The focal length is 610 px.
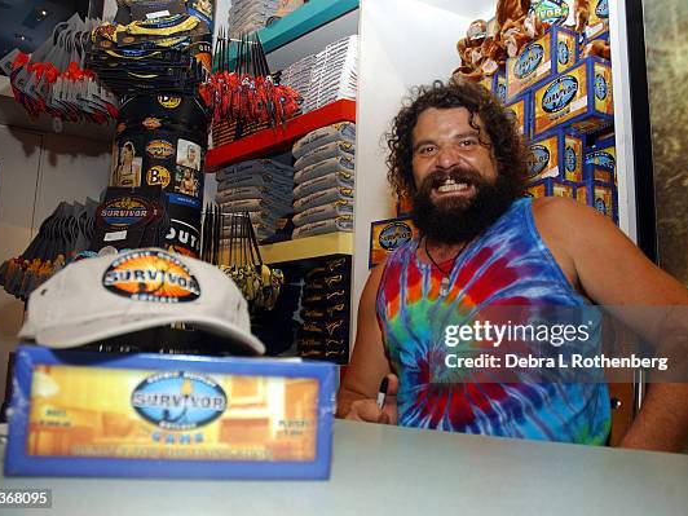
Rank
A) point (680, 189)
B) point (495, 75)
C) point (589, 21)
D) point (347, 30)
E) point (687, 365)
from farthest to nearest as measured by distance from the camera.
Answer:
point (347, 30), point (495, 75), point (589, 21), point (680, 189), point (687, 365)

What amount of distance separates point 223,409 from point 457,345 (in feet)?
3.51

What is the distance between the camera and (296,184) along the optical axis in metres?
2.93

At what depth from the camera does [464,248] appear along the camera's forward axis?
1.69 m

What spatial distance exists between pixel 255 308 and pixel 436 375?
1136 mm

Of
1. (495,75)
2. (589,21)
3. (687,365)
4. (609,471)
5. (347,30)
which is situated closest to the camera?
(609,471)

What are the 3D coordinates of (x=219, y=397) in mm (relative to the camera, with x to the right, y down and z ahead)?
(-113, 127, 555)

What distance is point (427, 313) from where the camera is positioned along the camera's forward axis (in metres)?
1.63

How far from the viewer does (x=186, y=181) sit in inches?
96.6

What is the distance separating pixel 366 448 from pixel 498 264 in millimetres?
950

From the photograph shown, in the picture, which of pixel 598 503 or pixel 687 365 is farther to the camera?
pixel 687 365

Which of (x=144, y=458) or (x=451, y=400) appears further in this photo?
(x=451, y=400)

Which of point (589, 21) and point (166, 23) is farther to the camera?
point (166, 23)

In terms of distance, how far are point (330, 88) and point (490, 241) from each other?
1.32 m

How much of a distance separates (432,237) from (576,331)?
0.52 m

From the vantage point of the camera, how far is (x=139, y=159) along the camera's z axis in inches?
95.4

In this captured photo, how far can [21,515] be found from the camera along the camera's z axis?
0.41m

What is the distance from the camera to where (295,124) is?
110 inches

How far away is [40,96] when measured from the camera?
2.50 meters

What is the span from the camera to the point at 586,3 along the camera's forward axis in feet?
6.26

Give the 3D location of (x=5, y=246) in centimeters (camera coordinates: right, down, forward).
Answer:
(-184, -6, 335)

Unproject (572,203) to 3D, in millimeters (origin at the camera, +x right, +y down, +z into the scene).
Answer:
(585, -139, 1546)

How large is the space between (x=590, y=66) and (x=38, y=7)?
9.98 ft
